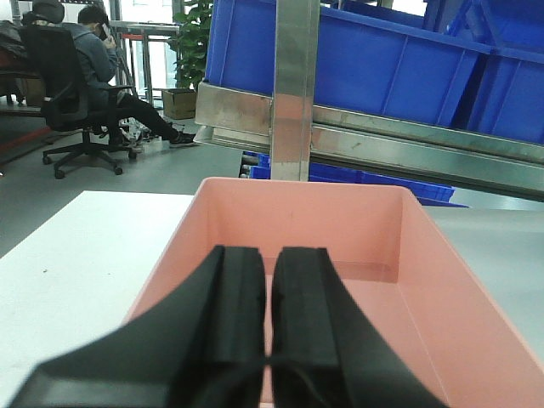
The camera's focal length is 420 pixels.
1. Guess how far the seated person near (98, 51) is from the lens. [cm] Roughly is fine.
246
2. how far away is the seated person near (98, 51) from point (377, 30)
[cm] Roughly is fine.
218
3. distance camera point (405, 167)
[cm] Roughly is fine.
72
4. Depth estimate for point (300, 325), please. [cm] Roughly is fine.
8
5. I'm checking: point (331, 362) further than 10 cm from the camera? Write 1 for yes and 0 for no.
0
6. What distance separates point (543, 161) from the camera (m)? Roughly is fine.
0.73
